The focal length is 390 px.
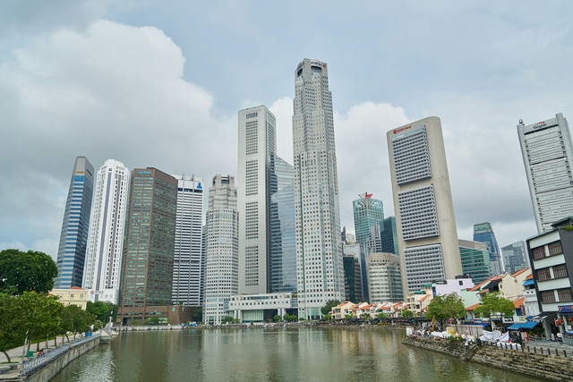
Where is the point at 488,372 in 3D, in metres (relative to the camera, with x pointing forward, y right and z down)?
(50.62, 26.42, 23.78)

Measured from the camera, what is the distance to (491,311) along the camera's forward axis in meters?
77.2

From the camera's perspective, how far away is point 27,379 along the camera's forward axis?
135ft

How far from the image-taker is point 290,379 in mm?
51094

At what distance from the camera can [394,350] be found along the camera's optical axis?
257 feet

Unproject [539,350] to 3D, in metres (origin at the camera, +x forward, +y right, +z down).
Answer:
(49.66, 32.46, 20.46)

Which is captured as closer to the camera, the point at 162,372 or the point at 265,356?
the point at 162,372

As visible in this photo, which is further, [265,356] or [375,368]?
[265,356]

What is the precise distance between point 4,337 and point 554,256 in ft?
251

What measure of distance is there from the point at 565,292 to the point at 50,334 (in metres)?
86.1

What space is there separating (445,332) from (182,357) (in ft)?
176

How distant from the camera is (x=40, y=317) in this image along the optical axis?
53.7 metres

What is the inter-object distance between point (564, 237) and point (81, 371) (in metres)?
78.3

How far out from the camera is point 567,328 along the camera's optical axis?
57.5 metres

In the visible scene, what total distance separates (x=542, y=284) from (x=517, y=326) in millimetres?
8567

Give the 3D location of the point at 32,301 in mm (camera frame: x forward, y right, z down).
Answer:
(54031, -35450, 15380)

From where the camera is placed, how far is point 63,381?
53.0 m

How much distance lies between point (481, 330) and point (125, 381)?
5887cm

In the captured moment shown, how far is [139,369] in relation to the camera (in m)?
62.4

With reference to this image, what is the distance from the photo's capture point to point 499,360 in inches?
2092

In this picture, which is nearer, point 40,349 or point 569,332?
point 569,332

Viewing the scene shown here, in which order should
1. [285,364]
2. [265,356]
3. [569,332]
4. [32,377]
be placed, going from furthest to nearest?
[265,356], [285,364], [569,332], [32,377]

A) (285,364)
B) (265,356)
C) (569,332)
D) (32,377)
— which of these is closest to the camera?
(32,377)
